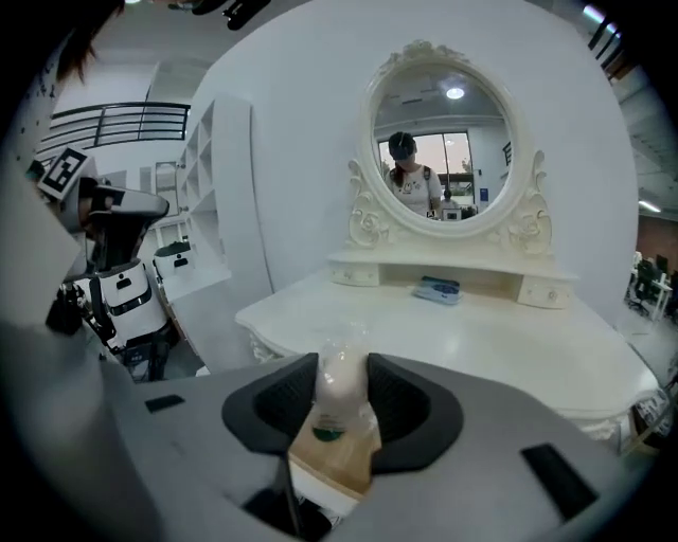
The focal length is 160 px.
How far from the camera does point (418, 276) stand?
494 millimetres

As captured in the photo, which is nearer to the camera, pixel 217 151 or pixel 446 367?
pixel 446 367

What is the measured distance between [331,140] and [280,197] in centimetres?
39.2

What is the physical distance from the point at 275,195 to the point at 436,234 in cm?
79.5

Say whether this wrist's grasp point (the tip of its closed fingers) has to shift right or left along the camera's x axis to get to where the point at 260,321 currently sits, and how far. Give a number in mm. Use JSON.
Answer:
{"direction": "left", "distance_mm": 186}

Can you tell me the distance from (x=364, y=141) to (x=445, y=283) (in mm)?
524

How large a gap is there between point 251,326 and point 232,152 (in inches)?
39.14

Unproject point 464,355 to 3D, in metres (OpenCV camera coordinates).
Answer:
(0.193, 0.125, 0.195)

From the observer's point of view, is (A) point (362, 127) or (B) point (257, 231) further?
(B) point (257, 231)

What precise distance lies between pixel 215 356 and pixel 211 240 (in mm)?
1025

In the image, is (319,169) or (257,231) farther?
(257,231)

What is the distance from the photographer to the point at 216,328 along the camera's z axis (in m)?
0.754

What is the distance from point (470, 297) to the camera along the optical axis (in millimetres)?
341

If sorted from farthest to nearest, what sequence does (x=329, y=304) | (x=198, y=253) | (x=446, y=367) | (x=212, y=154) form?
(x=198, y=253) > (x=212, y=154) > (x=329, y=304) > (x=446, y=367)

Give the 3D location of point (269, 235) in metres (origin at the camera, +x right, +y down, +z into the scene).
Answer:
(-0.425, -0.238, 0.914)

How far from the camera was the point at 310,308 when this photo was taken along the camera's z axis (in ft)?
1.303

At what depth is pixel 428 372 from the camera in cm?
7.1

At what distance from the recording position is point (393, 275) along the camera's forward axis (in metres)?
0.512

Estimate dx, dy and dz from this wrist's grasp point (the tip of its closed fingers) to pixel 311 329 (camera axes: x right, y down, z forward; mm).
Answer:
(-49, 59, 207)

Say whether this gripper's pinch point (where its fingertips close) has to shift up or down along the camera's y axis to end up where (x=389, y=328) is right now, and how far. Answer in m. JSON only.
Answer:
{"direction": "down", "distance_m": 0.051}

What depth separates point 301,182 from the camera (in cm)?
67.7

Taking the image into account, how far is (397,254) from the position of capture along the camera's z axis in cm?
46.1

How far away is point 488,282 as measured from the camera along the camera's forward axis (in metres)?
0.373

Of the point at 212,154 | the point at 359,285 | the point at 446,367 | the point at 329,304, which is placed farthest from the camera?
the point at 212,154

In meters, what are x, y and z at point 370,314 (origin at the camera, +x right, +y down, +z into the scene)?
(0.068, 0.089, 0.344)

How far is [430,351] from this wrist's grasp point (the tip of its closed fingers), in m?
0.200

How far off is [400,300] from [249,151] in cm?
116.4
